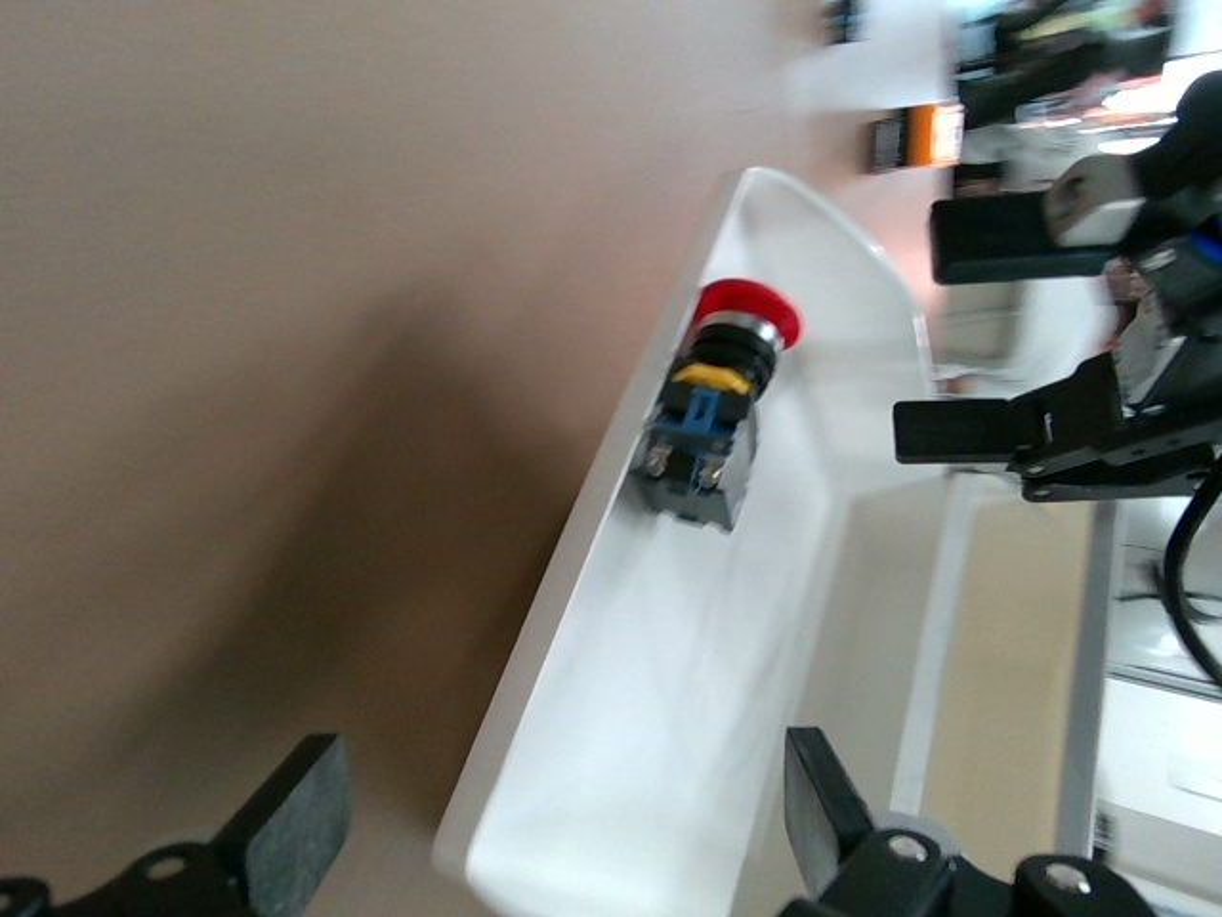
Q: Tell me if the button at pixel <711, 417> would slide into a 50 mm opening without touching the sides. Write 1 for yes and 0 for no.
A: 1
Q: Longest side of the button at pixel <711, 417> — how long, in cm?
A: About 9.2 cm.
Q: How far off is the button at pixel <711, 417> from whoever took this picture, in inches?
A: It's 10.0 in away.
